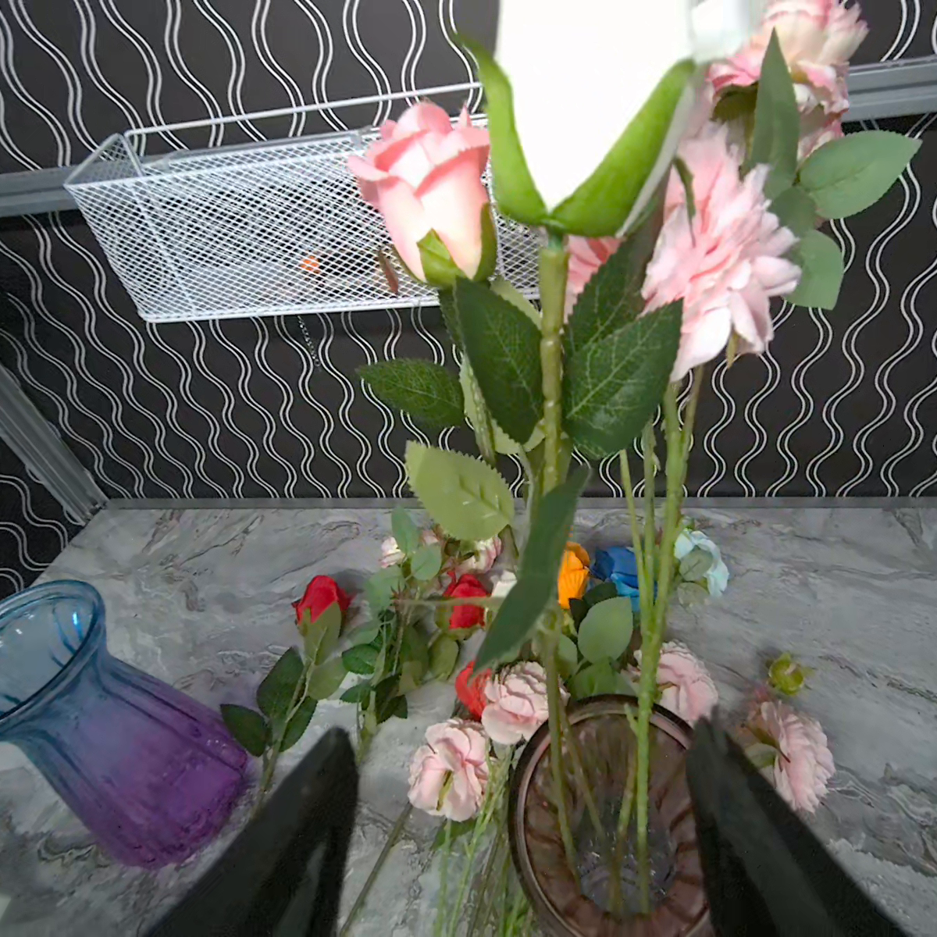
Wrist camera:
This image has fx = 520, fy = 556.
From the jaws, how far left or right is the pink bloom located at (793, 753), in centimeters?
That's 19.9 centimeters to the right.
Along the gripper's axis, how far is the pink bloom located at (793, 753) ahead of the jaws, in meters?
About 0.180 meters along the axis.
